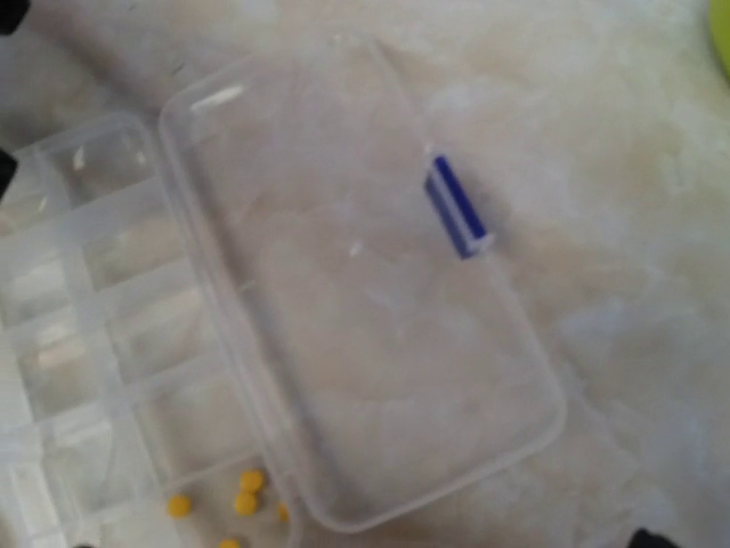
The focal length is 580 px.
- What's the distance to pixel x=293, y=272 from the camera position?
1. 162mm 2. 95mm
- 1
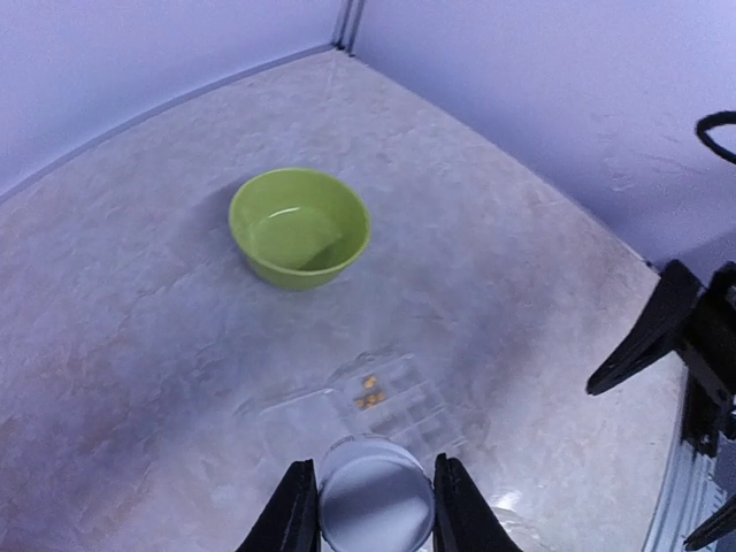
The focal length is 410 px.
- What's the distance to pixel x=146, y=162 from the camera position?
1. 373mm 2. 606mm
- 1
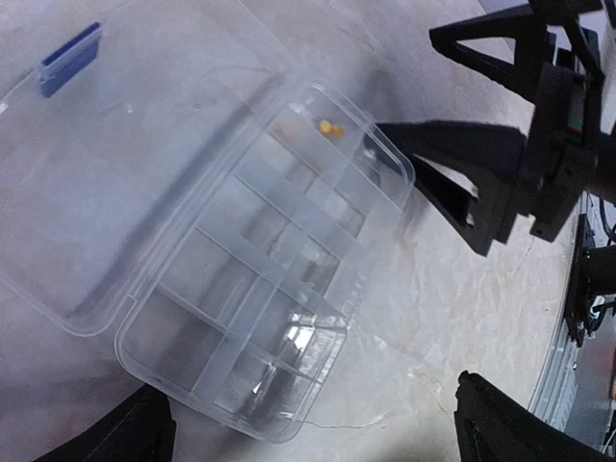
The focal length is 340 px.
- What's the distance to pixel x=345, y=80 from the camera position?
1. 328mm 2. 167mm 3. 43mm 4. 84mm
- 2
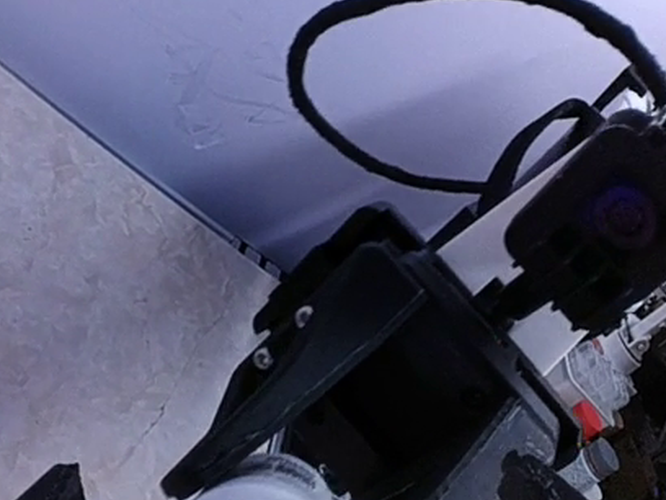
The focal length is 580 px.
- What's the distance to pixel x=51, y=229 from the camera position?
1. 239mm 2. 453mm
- 2
